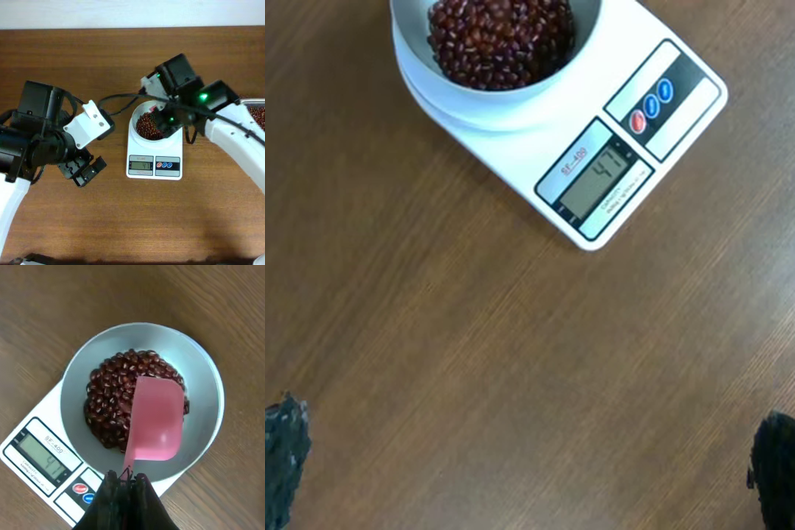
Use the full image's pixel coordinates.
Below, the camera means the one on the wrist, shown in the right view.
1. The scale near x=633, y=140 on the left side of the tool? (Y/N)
N
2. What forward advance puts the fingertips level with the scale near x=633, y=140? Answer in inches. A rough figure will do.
10 in more.
